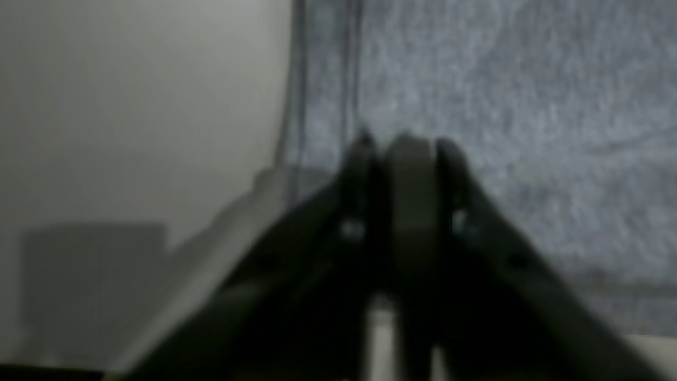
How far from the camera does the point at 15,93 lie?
20.2 centimetres

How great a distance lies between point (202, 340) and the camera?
6.9 centimetres

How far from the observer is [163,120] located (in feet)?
0.648

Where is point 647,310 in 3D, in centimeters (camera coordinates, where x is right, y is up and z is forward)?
(10.4, -4.0, 18.3)

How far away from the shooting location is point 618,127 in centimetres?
18.0

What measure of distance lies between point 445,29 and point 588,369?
13.6cm

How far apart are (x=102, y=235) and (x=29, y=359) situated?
54mm

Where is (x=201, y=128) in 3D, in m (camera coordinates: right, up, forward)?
(-0.045, 0.021, 0.197)

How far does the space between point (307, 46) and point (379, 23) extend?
2.4 cm

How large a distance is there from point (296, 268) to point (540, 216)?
0.391 ft

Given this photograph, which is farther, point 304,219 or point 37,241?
point 37,241

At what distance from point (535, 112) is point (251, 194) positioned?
0.099 meters

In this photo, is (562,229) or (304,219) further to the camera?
(562,229)

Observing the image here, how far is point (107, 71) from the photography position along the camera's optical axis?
0.647 ft

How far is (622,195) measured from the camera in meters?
0.178

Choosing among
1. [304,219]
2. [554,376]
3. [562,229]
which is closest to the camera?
[554,376]

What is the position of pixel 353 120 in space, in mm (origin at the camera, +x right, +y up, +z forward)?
(5, 22, 182)

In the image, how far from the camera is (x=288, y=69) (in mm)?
191

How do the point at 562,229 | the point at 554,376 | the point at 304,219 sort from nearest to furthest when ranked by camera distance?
the point at 554,376
the point at 304,219
the point at 562,229

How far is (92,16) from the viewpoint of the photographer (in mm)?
195

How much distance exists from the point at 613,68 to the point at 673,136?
0.031 meters

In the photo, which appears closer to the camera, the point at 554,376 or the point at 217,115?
the point at 554,376

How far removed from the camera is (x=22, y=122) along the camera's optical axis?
203 millimetres
